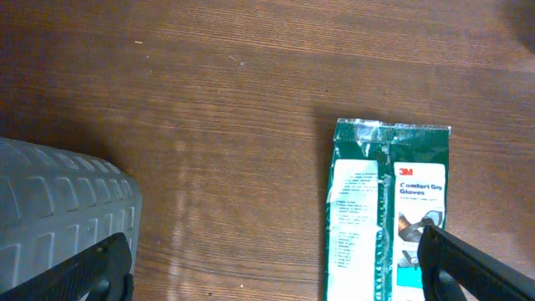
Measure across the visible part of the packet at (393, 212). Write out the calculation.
Real size: about 13.0 cm
Opposite edges: (326, 209), (444, 216)
Apparent size = sqrt((444 - 326)^2 + (216 - 209)^2) = 118 px
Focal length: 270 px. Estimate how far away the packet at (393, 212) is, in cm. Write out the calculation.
Distance = focal length * real size / apparent size = 270 * 13.0 / 118 = 29.7 cm
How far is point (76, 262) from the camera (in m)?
0.071
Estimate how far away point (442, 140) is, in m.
0.309
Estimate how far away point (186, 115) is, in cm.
31.9
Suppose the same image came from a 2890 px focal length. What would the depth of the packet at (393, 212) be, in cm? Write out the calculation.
Distance = focal length * real size / apparent size = 2890 * 13.0 / 118 = 318.4 cm
